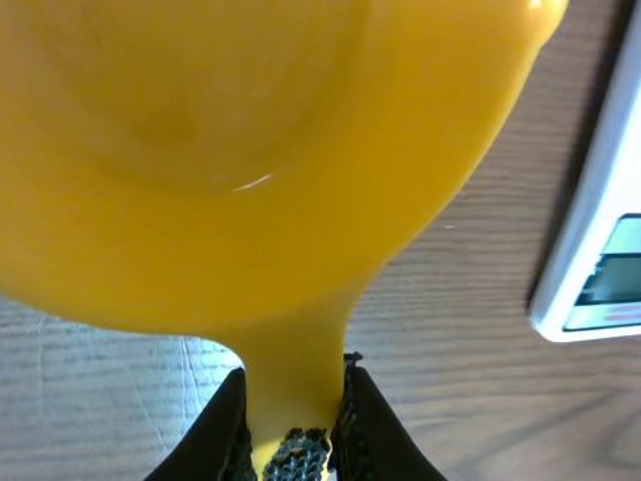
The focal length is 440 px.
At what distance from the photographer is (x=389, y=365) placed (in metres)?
0.184

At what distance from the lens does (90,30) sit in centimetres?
10.4

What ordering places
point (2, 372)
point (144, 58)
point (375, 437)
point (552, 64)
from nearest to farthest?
point (375, 437)
point (144, 58)
point (2, 372)
point (552, 64)

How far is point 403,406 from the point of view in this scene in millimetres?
196

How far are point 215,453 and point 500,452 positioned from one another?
220 mm

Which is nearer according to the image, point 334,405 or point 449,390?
point 334,405

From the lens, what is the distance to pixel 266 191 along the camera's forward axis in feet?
0.407

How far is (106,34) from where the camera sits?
0.105 m

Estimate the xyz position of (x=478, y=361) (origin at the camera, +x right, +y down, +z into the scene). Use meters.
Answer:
(0.072, 0.055, 0.201)

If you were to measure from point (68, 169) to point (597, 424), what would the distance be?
0.292 meters

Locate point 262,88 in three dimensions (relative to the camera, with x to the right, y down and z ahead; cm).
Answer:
(-1.6, -4.2, 12.0)

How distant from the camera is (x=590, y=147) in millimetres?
166

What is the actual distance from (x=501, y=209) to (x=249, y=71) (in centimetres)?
11.2

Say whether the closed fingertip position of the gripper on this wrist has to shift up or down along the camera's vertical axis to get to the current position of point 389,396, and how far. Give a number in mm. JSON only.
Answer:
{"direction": "down", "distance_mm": 34}

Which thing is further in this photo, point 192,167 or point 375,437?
point 192,167

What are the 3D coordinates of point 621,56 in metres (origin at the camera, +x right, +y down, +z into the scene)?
(0.105, -0.064, 0.155)

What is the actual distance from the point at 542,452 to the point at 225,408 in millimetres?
239

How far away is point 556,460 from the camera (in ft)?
0.828

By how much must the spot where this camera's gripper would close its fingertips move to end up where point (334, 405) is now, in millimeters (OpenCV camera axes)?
(8, -1, -9)

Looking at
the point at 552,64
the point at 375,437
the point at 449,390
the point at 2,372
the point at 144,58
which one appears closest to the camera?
the point at 375,437

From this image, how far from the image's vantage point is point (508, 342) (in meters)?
0.203

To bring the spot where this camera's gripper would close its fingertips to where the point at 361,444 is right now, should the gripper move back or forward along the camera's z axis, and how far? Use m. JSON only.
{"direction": "back", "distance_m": 0.025}

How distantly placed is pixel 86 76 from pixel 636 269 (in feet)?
0.692

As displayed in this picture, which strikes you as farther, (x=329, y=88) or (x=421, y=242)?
(x=421, y=242)

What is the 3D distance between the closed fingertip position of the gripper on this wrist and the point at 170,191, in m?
0.065

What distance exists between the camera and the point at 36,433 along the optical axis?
0.471ft

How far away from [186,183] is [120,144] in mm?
20
